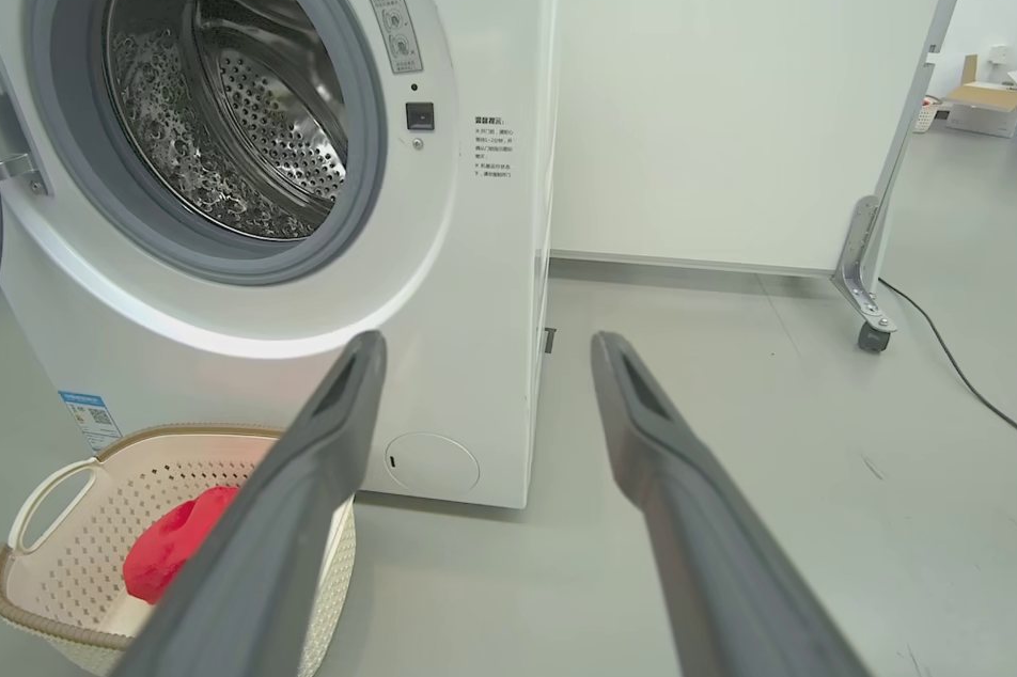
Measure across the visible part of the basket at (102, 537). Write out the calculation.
Real size ≈ 21.9 cm
Edges: (34, 633), (183, 426)
Size in the image = √((183 - 34)² + (633 - 426)²) = 255 px
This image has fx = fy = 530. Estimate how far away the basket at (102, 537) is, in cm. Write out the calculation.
Depth = focal length · real size / size in the image = 530 · 21.9 / 255 = 45.5 cm
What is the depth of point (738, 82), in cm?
86.2
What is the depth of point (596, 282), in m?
1.123
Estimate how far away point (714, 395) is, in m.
0.803
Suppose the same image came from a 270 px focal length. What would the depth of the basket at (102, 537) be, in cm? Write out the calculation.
Depth = focal length · real size / size in the image = 270 · 21.9 / 255 = 23.2 cm
